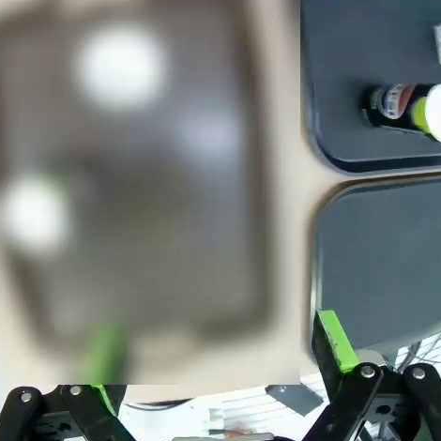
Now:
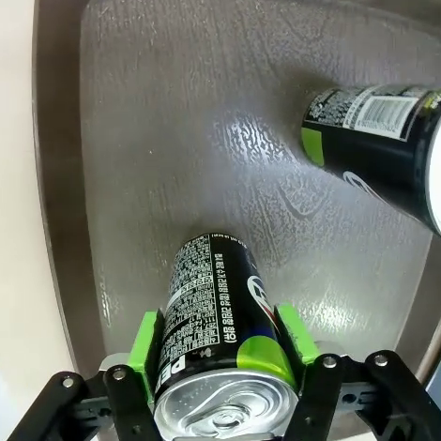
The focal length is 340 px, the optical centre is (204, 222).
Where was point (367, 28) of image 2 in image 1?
[151, 17]
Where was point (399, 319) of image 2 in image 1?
[243, 221]
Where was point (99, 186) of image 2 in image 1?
[9, 147]
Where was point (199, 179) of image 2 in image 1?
[60, 132]
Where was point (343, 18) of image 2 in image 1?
[133, 17]
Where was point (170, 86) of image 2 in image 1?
[38, 83]
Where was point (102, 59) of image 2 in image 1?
[4, 76]
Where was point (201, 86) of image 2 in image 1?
[54, 80]
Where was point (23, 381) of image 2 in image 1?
out of view
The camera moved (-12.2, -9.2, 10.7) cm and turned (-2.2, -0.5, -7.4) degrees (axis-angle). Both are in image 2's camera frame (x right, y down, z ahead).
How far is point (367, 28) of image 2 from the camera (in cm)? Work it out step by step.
Same point in image 1: (151, 17)
Lens distortion: too large to triangulate
Depth by eye ~ 16.8 cm
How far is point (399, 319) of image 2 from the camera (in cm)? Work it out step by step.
Same point in image 1: (243, 221)
Lens distortion: too large to triangulate
Depth by eye ~ 25.0 cm
